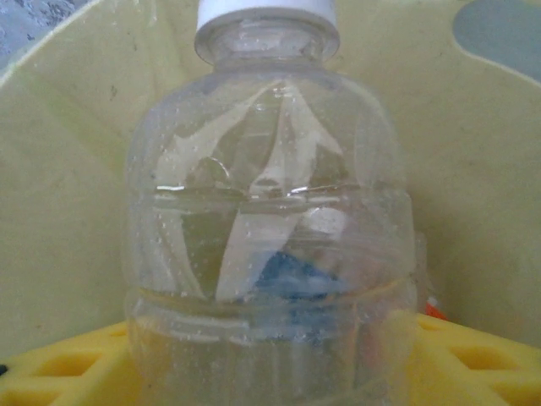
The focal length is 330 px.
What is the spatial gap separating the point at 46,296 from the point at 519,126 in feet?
0.743

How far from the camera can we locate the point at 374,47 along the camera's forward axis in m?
0.156

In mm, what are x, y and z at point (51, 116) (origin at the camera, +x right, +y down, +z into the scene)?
(-87, -34, 129)

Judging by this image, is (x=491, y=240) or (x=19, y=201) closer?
(x=19, y=201)

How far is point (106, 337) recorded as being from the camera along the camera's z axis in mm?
76

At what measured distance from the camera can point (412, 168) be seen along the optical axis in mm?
224

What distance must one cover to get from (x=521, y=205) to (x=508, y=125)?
1.83 inches

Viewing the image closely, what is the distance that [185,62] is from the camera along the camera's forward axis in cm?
15.1

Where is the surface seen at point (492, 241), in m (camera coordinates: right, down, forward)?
(0.139, 0.024, 0.206)

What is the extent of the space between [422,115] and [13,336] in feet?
0.711

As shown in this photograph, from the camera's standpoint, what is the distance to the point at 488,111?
15.7cm

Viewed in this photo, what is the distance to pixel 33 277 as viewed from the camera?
137mm

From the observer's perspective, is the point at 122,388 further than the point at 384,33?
No

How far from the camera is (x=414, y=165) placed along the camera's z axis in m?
0.221

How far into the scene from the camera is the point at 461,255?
242 millimetres

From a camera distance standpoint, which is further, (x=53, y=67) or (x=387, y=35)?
(x=387, y=35)

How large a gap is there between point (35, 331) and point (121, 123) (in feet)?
0.316

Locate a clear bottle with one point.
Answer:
[270, 211]
